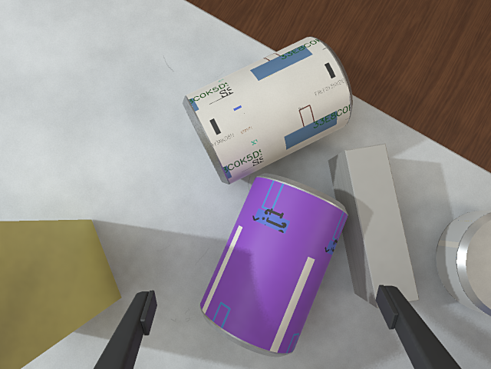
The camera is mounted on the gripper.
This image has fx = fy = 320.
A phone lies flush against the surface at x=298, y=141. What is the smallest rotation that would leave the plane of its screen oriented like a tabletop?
66°
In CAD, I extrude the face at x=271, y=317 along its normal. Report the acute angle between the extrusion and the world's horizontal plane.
79°
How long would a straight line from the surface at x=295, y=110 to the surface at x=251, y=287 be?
0.120 m
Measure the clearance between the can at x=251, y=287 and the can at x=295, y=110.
0.004 m
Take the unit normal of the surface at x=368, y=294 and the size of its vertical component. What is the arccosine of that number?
90°
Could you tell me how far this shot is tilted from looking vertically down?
6°
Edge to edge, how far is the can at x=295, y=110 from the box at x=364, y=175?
0.017 m
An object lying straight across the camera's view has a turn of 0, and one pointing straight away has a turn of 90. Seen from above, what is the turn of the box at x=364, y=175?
80°
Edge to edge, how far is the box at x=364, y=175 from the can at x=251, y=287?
0.007 m
